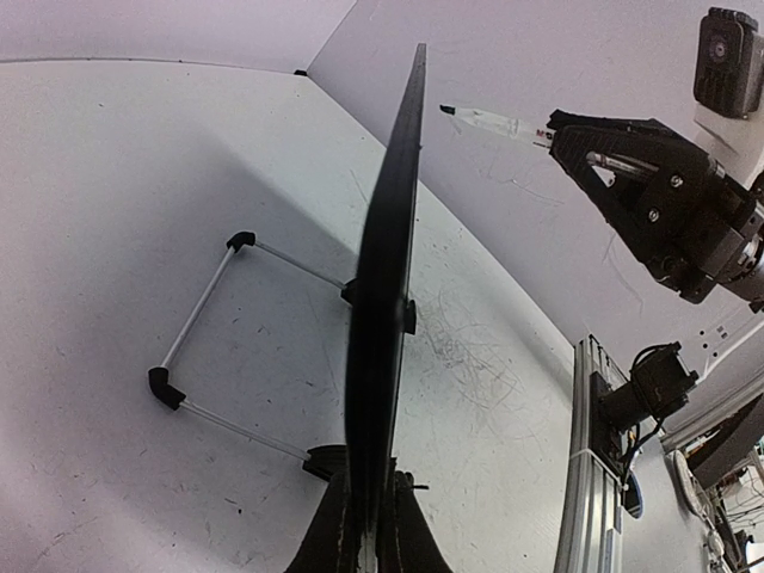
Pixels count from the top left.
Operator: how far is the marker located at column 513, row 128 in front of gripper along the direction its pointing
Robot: roughly 4.7 in
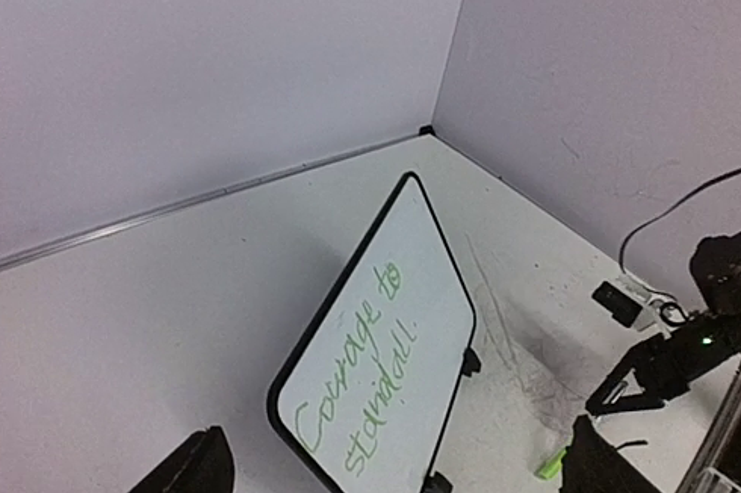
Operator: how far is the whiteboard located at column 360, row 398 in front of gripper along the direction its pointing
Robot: roughly 7.7 in
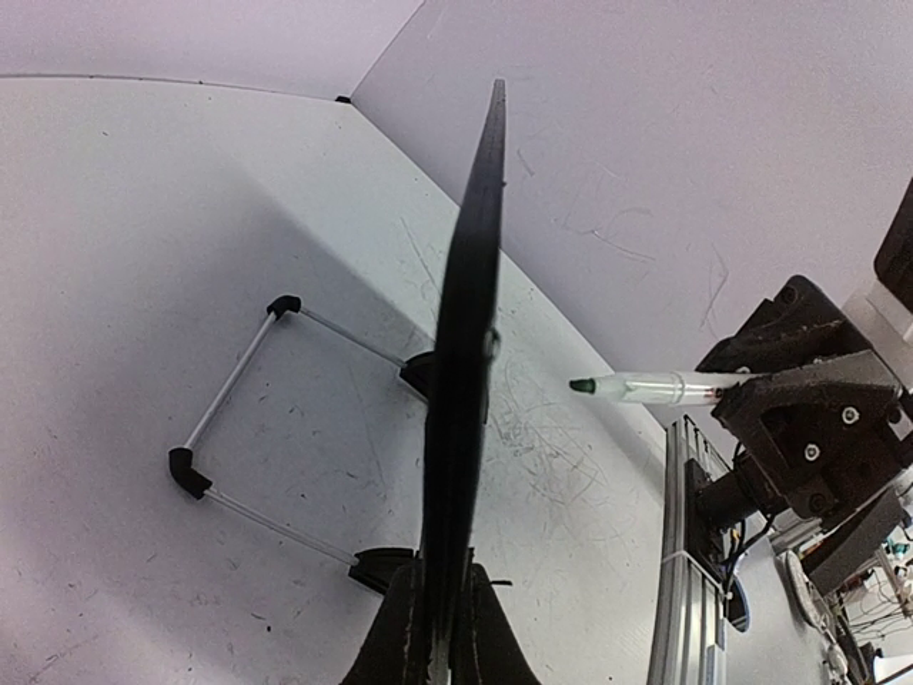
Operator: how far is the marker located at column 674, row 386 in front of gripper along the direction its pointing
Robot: roughly 1.8 in
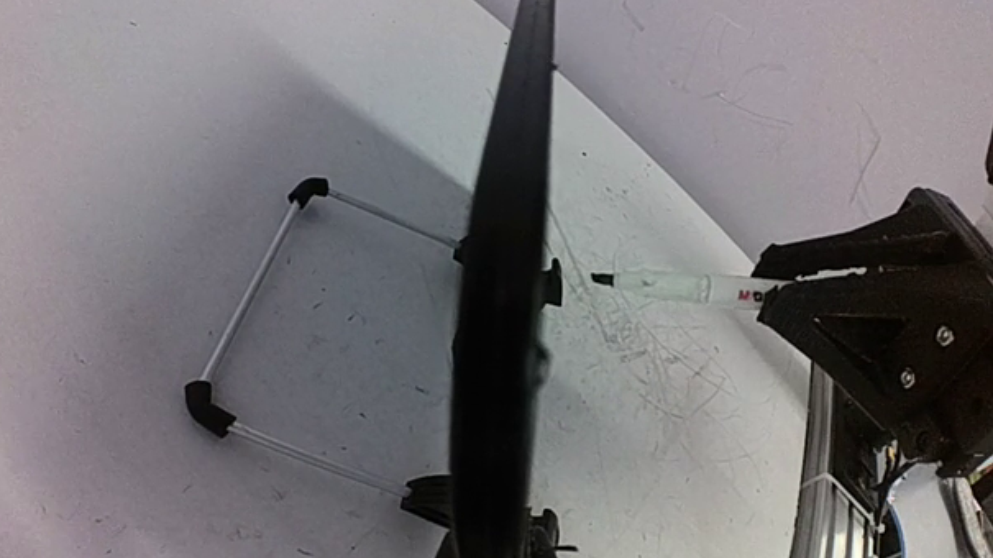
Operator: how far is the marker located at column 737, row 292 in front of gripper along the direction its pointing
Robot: roughly 2.8 in
